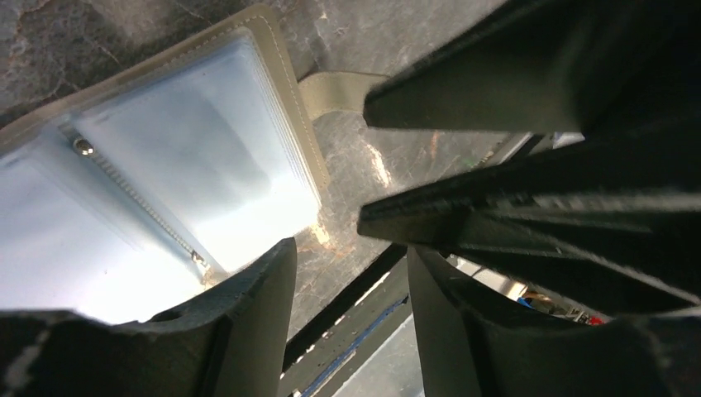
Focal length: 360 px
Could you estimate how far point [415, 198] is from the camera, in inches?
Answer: 3in
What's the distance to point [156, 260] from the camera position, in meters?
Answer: 0.15m
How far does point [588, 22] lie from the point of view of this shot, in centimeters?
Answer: 9cm
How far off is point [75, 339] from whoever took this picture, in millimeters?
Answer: 35mm
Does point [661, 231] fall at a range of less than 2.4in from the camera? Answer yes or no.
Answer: no
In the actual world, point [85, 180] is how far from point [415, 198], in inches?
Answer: 4in
